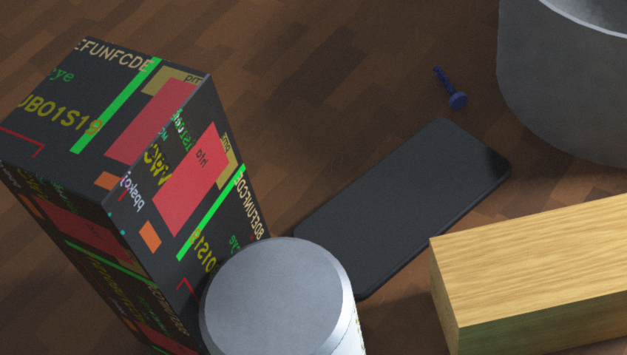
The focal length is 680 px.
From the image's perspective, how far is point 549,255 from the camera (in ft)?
1.196

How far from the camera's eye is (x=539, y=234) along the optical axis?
1.224 feet

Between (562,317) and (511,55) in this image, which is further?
(511,55)

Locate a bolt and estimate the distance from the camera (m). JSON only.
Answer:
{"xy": [455, 97], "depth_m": 0.507}

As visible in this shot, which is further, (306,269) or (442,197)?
(442,197)

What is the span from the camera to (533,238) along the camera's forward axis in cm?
37.2

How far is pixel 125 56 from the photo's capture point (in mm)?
304

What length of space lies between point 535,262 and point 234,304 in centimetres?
16.1

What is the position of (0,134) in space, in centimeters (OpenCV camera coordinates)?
(-13.1, -1.8, 28.6)

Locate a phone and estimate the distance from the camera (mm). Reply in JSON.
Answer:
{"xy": [404, 203], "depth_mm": 464}

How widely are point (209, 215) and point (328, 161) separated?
192 millimetres

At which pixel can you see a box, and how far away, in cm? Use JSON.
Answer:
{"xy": [134, 183], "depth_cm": 26.8}

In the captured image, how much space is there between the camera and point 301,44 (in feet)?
1.924

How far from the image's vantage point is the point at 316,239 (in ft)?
1.498

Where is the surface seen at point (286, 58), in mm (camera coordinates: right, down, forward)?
(-23, -101, 579)

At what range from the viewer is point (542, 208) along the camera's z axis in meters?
0.455

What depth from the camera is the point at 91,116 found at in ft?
0.933

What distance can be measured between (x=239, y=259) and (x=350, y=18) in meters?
0.325

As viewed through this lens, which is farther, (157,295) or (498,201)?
(498,201)

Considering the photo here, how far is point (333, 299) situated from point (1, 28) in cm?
50.9
